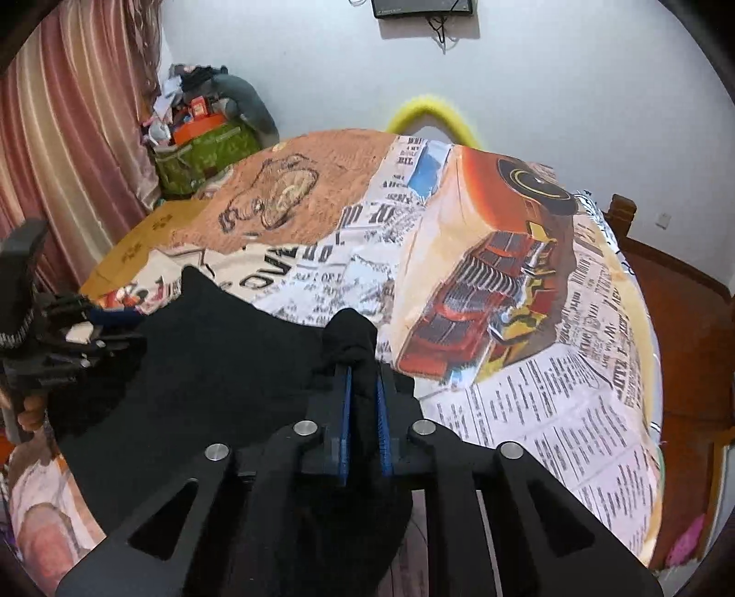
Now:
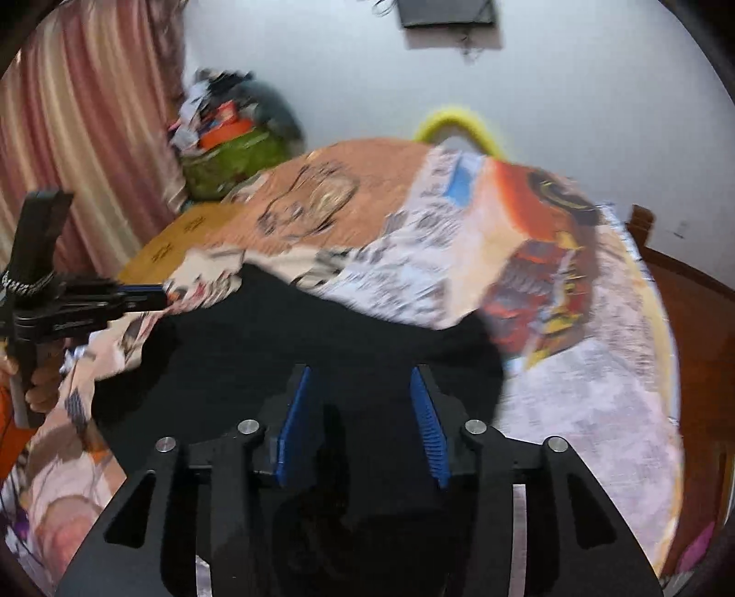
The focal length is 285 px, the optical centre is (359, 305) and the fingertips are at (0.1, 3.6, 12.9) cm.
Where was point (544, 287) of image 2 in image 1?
[505, 285]
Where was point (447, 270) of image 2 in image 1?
[397, 267]
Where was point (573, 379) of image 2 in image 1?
[535, 392]
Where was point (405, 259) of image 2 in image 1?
[354, 256]
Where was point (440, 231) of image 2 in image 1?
[395, 224]
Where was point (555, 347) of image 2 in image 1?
[515, 354]
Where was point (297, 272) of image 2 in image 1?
[247, 272]
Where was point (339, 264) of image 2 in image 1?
[288, 262]
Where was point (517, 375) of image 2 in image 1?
[468, 388]
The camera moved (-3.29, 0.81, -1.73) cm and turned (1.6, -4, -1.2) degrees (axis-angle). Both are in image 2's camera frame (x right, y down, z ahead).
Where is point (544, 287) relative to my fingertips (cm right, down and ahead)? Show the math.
In image 1: (505, 285)
Lens distortion: too large to triangulate
Depth ≈ 21.9 cm
Right of the camera ≈ 16.8 cm
Down from the camera ≈ -1.6 cm
From the fingertips = (right, down, depth) − fingertips = (16.8, -1.6, 21.9) − (0.1, 3.6, 12.9) = (16.7, -5.2, 9.0) cm
Between the fingers? no
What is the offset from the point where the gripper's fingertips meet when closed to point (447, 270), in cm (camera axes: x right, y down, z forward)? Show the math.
In image 1: (397, 267)
Lens distortion: too large to triangulate
Depth ≈ 25.3 cm
Right of the camera ≈ 8.2 cm
Down from the camera ≈ -3.2 cm
From the fingertips = (right, down, depth) − fingertips = (8.2, -3.2, 25.3) − (0.1, 3.6, 12.9) = (8.1, -6.8, 12.4) cm
Between the fingers? no
